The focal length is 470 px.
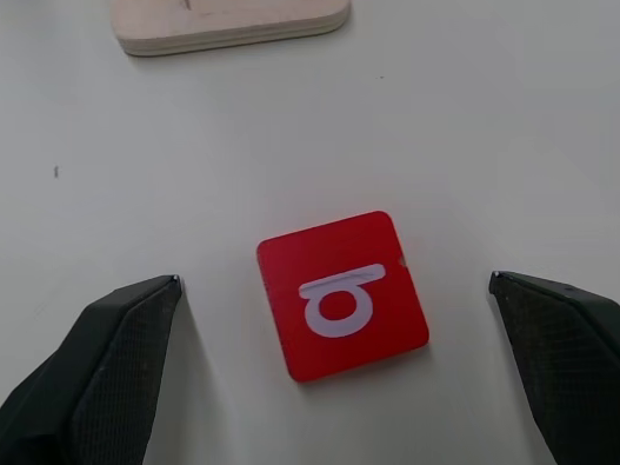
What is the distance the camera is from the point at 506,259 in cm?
12.2

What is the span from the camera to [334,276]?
106mm

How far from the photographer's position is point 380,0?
0.143 m

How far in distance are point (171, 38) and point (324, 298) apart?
85mm

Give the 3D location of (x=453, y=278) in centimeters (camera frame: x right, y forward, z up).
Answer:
(3.6, 11.9, -1.2)

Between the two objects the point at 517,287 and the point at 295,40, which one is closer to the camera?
the point at 517,287

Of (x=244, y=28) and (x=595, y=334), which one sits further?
(x=244, y=28)

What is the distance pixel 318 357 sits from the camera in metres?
0.102

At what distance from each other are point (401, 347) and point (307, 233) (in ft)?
0.110

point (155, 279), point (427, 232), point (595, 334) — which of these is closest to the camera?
point (595, 334)

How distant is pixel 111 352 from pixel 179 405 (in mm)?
46

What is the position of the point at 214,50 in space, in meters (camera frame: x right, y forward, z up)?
(-0.028, 0.135, 0.053)

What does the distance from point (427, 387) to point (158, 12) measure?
0.124 metres

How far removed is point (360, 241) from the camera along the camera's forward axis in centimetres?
10.9

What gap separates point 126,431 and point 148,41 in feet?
0.342

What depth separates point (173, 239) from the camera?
0.117 m

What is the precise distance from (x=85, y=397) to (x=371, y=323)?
0.063 metres

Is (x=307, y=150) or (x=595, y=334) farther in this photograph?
(x=307, y=150)

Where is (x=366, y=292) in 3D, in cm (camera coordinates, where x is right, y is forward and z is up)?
(1.3, 10.6, -1.4)

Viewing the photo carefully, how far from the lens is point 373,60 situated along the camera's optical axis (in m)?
0.138

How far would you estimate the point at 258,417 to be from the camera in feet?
0.350

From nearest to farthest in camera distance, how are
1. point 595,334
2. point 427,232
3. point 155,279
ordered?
point 595,334, point 155,279, point 427,232

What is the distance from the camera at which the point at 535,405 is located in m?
0.088
